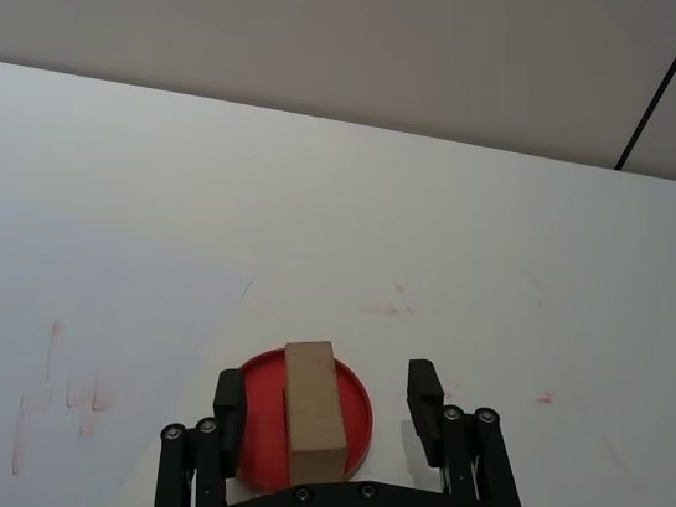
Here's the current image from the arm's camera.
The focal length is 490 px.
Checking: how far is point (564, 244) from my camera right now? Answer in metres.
0.307
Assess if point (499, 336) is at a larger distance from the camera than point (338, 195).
No
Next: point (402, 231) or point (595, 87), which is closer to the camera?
point (402, 231)
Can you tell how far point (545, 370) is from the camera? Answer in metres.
0.243
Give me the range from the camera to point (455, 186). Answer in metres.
0.336
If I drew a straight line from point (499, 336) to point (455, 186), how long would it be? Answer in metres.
0.120
